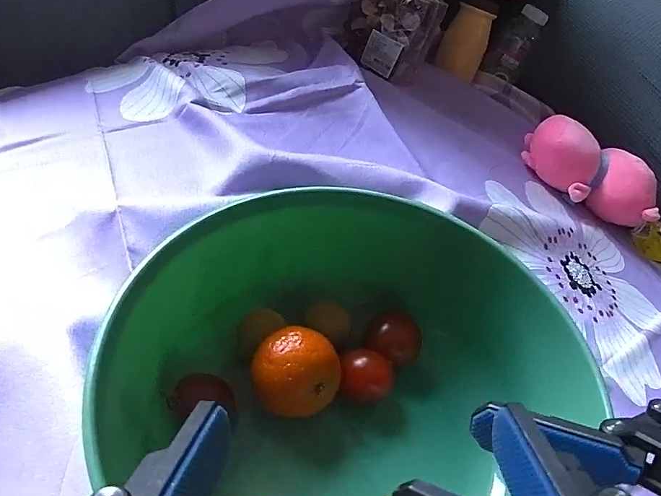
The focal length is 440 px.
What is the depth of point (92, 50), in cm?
35.6
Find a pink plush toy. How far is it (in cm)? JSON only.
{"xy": [589, 170], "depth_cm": 43.2}
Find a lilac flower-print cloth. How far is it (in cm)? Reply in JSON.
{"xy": [27, 198], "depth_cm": 23.3}
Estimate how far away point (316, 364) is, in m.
0.189
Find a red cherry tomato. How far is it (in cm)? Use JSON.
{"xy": [366, 376], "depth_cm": 20.8}
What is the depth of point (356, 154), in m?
0.357
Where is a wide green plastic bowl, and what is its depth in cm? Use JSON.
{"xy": [546, 329], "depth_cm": 19.9}
